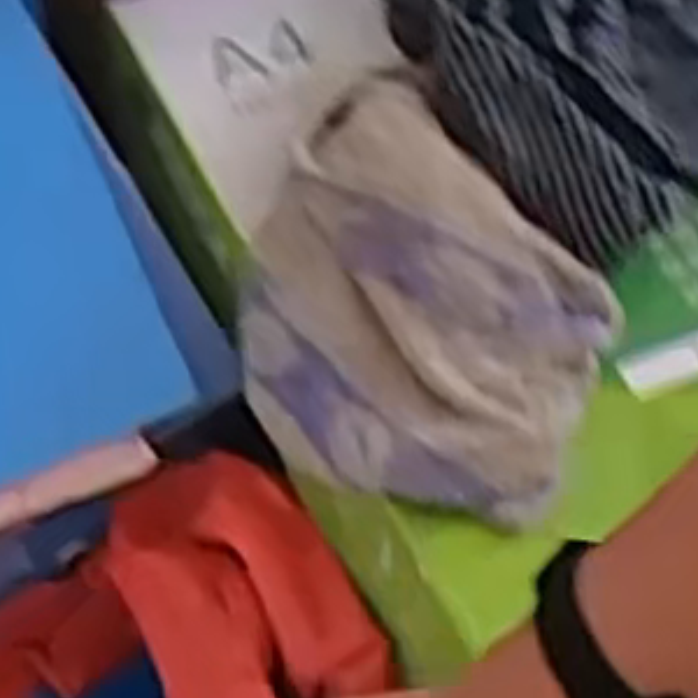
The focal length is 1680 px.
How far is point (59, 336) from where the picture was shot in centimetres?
90.6

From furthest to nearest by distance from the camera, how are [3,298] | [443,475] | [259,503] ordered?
[3,298]
[259,503]
[443,475]

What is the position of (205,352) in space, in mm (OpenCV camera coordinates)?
(-68, 2, 798)

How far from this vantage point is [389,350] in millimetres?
747

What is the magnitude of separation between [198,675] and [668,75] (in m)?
0.382

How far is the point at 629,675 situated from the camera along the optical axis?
0.465 meters

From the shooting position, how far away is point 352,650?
744 millimetres

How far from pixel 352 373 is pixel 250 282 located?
2.83 inches

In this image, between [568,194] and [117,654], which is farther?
[117,654]

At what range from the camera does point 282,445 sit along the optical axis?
30.74 inches

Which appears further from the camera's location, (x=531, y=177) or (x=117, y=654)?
(x=117, y=654)

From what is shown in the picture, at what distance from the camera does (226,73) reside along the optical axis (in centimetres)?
88.4

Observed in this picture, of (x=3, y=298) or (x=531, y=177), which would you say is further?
(x=3, y=298)

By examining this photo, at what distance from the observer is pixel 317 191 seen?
30.51 inches

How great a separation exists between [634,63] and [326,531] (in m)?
0.293

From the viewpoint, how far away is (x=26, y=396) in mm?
929

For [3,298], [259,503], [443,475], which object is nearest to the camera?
[443,475]

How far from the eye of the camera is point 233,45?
2.896 feet

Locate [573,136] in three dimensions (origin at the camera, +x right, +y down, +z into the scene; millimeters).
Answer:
(103, -99, 794)

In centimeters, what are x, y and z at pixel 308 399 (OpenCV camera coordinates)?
(-1.9, 2.2, 75.7)

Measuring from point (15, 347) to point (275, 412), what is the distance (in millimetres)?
209

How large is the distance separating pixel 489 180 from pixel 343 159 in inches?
2.68

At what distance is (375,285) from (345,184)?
0.053 metres
